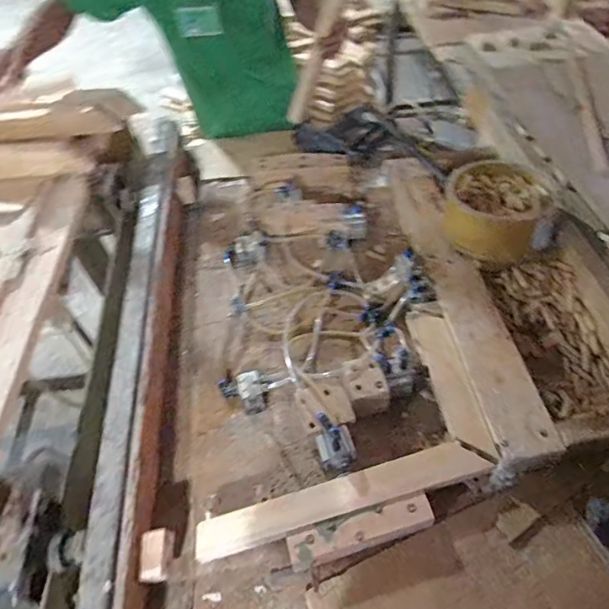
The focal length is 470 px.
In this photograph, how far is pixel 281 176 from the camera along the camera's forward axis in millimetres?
1250

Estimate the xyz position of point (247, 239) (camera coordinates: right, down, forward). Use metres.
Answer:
(-0.129, -0.149, 1.111)

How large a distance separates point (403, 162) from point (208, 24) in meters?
0.595

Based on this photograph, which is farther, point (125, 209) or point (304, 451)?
point (125, 209)

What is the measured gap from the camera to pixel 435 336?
86.4cm

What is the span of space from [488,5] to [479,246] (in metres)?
1.878

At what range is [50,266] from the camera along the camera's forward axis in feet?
2.829

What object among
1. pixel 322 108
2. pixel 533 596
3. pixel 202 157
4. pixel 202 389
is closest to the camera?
pixel 533 596

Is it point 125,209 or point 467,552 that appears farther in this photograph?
point 125,209

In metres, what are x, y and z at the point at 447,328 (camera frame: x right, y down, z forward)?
(0.270, 0.045, 0.868)

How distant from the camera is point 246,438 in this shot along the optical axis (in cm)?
82.4

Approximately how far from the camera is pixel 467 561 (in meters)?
0.650

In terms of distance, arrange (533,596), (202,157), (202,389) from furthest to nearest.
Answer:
(202,157) → (202,389) → (533,596)

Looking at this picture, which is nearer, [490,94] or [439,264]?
[439,264]

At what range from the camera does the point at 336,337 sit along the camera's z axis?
92.9cm

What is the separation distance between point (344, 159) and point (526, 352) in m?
0.708

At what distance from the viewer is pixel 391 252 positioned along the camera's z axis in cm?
107.2

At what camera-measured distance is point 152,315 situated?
2.975 feet

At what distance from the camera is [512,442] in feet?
2.320

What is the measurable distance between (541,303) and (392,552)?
1.802 feet

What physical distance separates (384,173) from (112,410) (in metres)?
0.869

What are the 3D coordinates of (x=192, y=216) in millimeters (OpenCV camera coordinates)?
(-273, -218, 1198)

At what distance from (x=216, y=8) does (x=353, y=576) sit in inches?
50.67
